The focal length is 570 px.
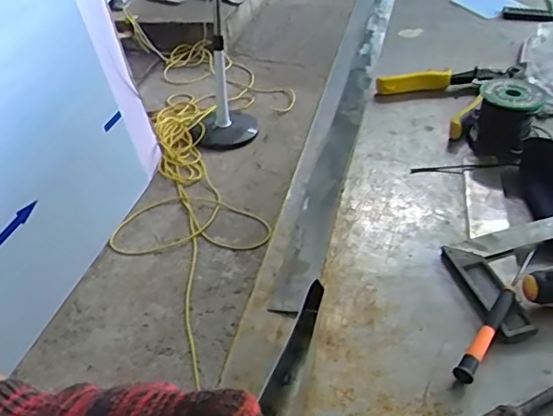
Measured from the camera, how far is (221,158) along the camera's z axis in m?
2.059

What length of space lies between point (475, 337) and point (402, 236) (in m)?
0.139

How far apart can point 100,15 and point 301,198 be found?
1.382m

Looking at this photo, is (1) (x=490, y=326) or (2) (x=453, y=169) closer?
(1) (x=490, y=326)

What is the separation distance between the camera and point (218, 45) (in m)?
2.134

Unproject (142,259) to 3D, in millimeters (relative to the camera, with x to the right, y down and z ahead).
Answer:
(-396, 153, 1686)

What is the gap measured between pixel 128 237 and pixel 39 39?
71.9cm

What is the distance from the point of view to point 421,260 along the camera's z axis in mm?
530

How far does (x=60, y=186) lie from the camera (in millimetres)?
1983

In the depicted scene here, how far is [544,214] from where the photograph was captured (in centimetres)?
56.0

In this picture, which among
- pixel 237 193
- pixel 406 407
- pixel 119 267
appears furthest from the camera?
pixel 237 193

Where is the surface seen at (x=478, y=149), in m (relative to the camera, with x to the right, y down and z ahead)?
(0.241, -0.069, 0.679)

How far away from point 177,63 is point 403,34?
188.5 cm

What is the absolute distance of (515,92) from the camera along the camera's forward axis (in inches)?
25.63

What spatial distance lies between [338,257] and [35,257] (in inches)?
69.43

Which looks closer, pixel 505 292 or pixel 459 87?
pixel 505 292

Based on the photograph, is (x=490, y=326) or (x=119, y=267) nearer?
(x=490, y=326)

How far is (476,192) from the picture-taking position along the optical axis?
0.599m

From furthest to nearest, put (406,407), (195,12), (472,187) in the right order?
(195,12), (472,187), (406,407)

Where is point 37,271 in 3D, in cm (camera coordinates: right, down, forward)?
(-84.3, 22.5, 200.8)

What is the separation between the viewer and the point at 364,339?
45.8 centimetres

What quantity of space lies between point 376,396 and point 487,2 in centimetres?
93.0

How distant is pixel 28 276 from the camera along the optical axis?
6.568ft
